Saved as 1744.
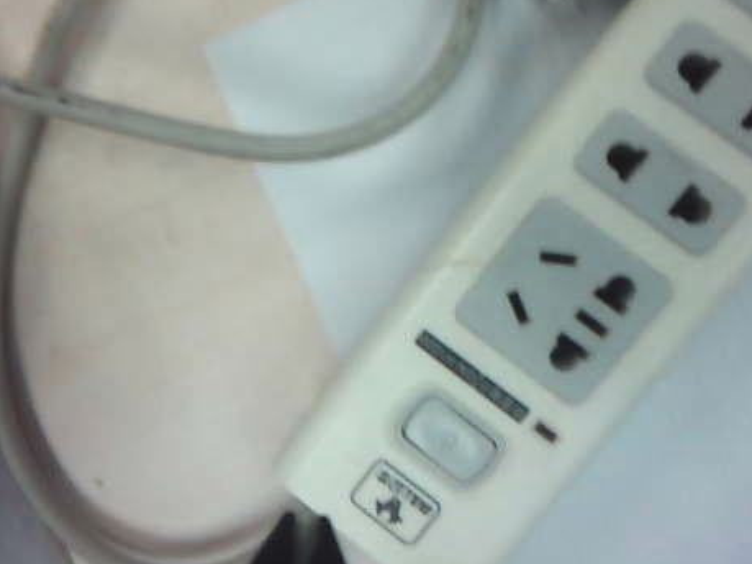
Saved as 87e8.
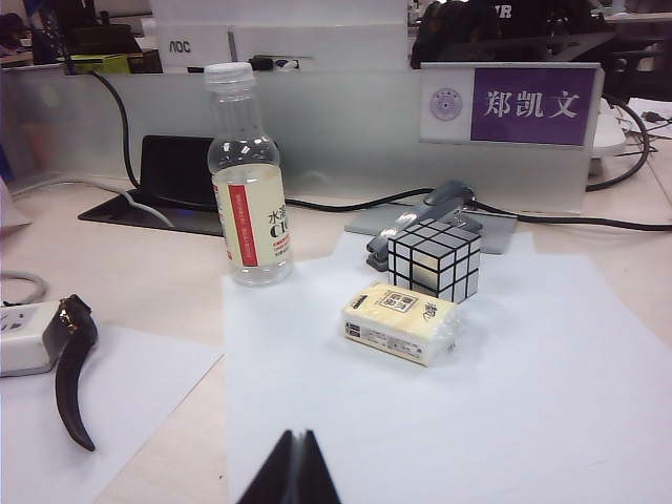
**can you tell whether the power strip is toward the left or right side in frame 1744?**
right

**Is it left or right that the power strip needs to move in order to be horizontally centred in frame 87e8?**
right

